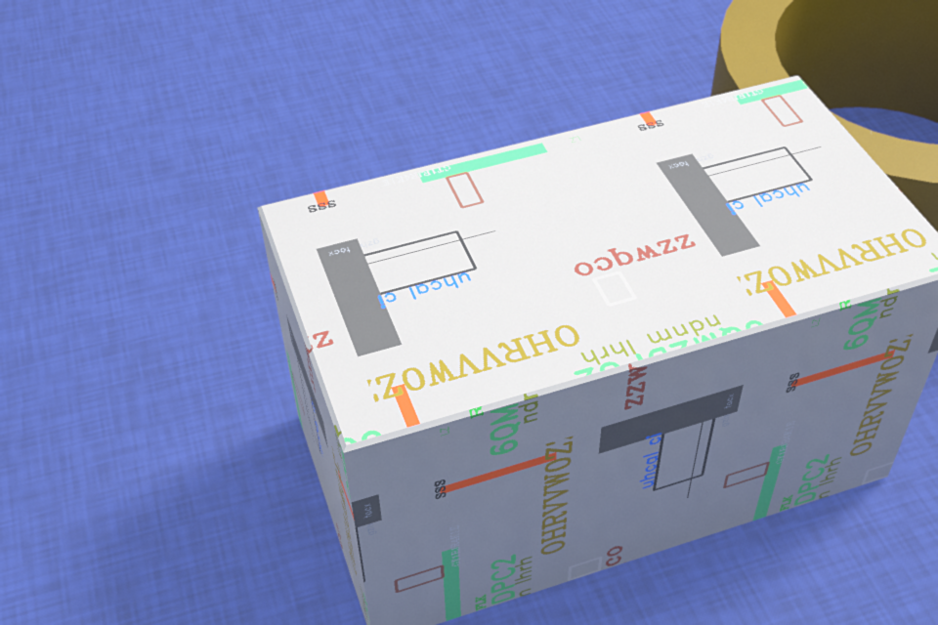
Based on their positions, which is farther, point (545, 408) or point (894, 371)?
point (894, 371)

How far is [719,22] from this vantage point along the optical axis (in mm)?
411

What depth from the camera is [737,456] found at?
0.256 metres

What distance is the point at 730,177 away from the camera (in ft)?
0.833

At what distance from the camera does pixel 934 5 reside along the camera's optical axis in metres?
0.350

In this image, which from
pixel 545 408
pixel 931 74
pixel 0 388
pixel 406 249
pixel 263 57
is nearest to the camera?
pixel 545 408

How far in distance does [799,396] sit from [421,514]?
0.262 ft

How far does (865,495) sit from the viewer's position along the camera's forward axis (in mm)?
284

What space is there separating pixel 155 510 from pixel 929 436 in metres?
0.183

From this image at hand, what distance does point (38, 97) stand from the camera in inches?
15.37

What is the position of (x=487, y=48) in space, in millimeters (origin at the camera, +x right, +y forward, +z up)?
(6, 404, 86)

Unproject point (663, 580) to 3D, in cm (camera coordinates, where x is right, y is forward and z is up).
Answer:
(4.3, 27.0, -5.9)

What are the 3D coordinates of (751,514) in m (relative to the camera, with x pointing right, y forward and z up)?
(0.063, 0.276, -0.045)

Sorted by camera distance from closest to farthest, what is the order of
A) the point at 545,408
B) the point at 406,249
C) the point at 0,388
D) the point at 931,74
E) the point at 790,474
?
the point at 545,408 → the point at 406,249 → the point at 790,474 → the point at 0,388 → the point at 931,74

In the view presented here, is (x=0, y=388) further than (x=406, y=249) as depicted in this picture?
Yes

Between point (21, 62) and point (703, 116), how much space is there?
0.795ft

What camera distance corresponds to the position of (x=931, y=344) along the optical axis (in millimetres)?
250

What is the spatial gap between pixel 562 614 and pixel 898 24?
0.666 ft

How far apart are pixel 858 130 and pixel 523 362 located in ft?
0.411

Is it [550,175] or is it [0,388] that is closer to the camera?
[550,175]

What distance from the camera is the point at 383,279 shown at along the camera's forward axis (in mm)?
236

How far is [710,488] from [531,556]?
0.135 ft

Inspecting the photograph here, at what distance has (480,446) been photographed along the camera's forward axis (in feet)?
0.728
